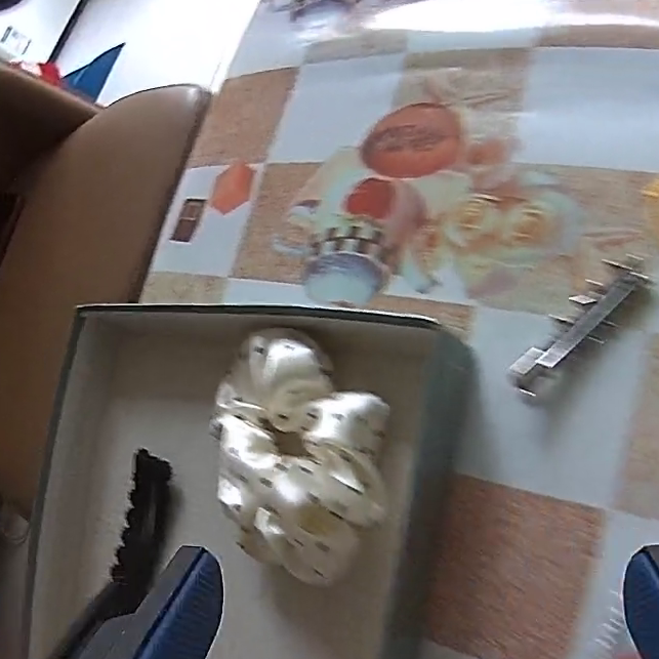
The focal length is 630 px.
The longest visible dimension of the scrunchie is 3.6 inches.
The distance from the camera to the scrunchie comes out to 8.4 inches.
